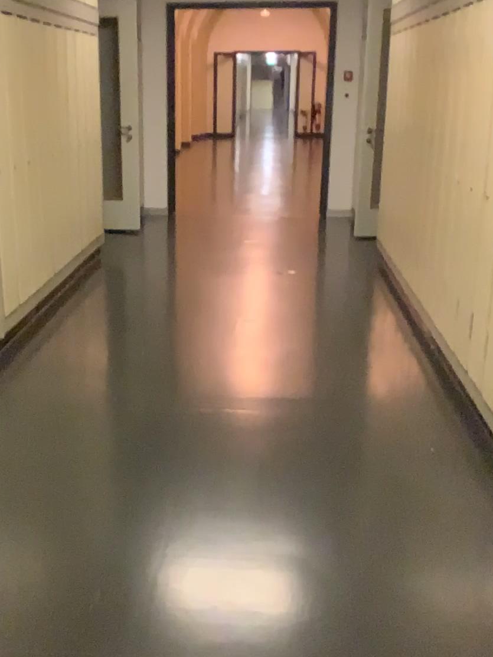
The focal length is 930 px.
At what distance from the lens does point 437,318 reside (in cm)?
493

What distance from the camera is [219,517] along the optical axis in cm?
315

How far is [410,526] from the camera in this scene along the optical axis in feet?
10.3

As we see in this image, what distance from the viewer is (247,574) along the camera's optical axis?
277 centimetres

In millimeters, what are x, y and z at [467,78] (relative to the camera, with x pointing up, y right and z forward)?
(1120, 994, 4314)

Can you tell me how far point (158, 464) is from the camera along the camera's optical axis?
357 cm

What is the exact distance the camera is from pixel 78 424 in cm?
396

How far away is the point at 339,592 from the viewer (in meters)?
2.70

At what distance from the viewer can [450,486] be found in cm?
345

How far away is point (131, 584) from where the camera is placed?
270 centimetres
